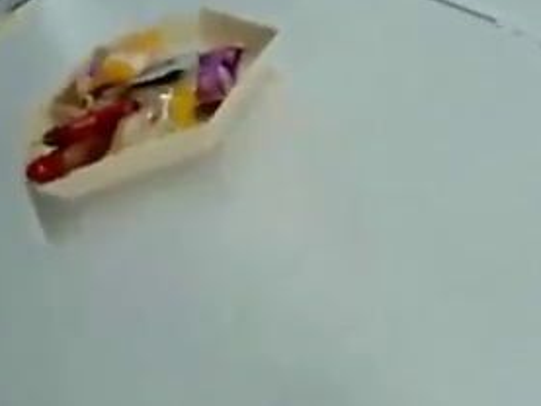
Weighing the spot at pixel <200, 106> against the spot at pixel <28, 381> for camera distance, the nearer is the spot at pixel <28, 381>.
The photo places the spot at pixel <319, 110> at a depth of 27.5 cm.
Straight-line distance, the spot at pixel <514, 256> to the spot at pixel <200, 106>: 21.3 cm.
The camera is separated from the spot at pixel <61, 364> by 18.9 cm.
